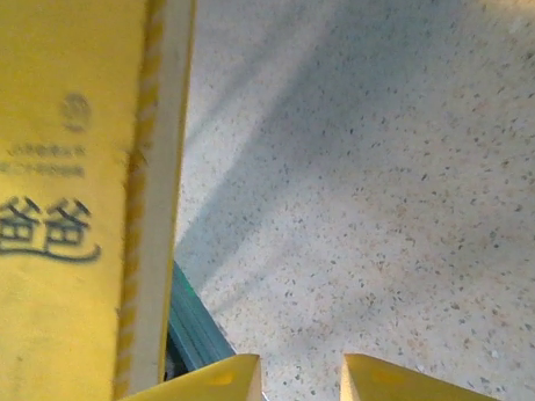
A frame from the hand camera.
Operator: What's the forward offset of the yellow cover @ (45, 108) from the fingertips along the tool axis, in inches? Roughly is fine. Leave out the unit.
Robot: 2
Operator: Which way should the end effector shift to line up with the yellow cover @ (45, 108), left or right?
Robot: left
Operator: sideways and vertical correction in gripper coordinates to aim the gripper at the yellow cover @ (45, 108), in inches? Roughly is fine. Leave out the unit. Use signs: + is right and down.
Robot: (-3, -2)
